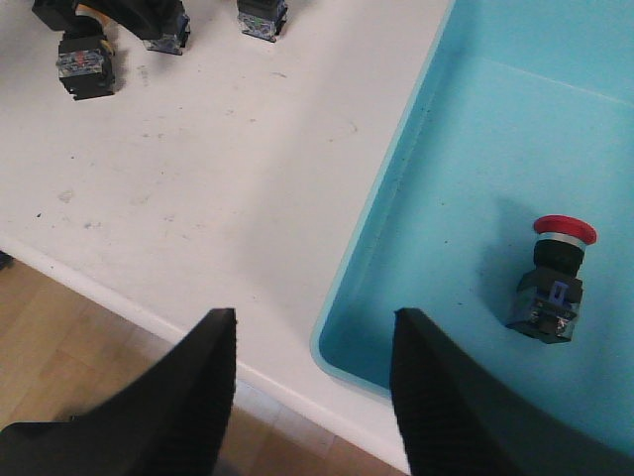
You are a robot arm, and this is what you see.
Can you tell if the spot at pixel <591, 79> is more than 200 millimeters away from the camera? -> Yes
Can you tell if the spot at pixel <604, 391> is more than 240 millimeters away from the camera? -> Yes
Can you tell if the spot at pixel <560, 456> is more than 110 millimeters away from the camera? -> No
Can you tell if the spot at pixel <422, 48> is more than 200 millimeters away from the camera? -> Yes
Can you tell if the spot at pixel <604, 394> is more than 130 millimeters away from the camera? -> Yes
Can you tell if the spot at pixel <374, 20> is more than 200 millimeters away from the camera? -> Yes
